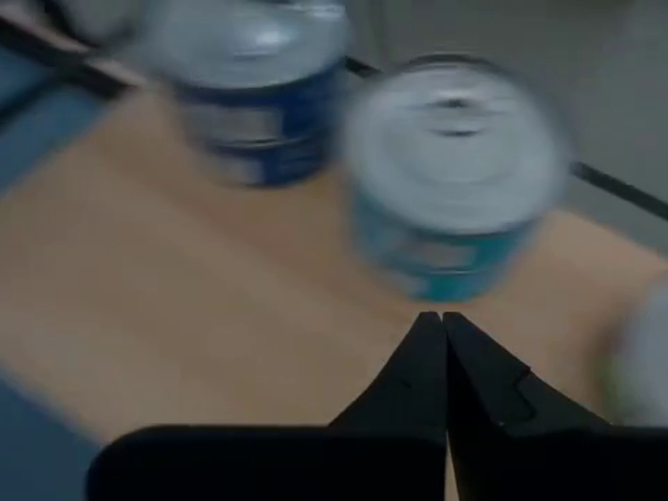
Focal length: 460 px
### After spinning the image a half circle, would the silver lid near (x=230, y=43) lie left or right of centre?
Right

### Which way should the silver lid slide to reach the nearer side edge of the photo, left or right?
Left

